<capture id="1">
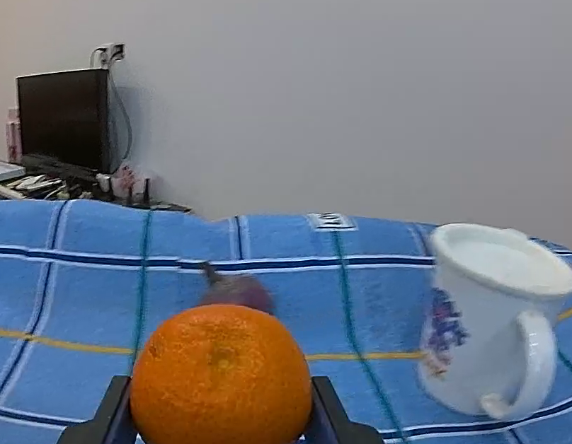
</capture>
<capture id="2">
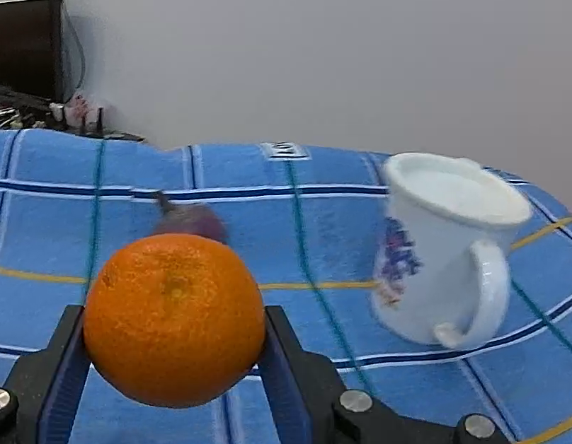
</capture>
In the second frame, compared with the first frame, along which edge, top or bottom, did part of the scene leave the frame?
top

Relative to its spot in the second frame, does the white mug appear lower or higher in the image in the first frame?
lower

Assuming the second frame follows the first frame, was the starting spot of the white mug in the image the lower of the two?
yes

